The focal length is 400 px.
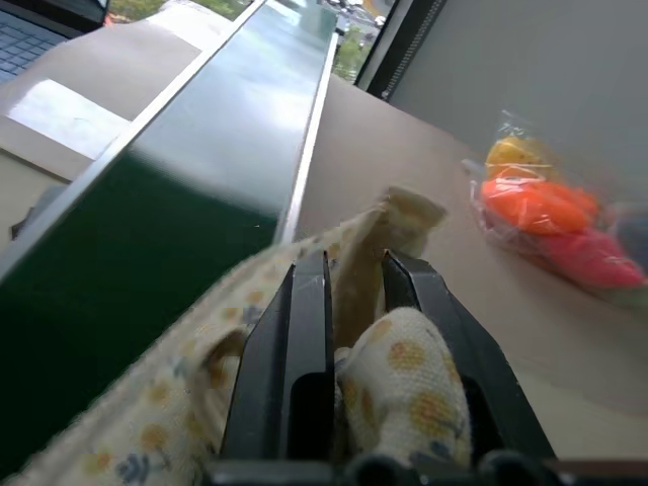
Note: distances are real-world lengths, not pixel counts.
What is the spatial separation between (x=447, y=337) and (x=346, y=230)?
0.048 meters

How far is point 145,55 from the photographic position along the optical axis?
0.351 m

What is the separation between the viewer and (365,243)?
0.105 meters

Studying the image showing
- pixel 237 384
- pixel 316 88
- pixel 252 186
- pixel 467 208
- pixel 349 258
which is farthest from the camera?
pixel 467 208

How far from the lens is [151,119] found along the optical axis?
192 millimetres

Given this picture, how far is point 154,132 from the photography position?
0.614 feet

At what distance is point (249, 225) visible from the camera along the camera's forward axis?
0.556ft

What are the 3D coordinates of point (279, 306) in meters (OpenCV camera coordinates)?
(-0.008, 0.011, 0.073)

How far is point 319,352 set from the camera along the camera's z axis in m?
0.063

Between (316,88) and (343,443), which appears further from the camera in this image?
(316,88)

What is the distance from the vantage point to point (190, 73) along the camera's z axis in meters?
0.234

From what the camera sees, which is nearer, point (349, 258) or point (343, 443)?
point (343, 443)

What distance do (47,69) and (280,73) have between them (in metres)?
0.169

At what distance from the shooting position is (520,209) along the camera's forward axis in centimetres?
36.6

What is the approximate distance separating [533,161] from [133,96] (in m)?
0.380

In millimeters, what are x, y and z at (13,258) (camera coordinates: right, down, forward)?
(-93, 4, 118)

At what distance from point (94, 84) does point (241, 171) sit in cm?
18.8

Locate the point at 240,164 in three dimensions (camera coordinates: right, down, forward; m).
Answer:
(-0.041, -0.040, 0.197)

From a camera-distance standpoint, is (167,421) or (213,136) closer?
(167,421)

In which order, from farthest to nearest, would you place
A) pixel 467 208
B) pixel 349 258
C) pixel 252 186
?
pixel 467 208, pixel 252 186, pixel 349 258

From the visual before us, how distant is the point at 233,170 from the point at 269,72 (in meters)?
0.126

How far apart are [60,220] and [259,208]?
77 millimetres

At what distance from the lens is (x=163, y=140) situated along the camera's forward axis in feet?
0.609
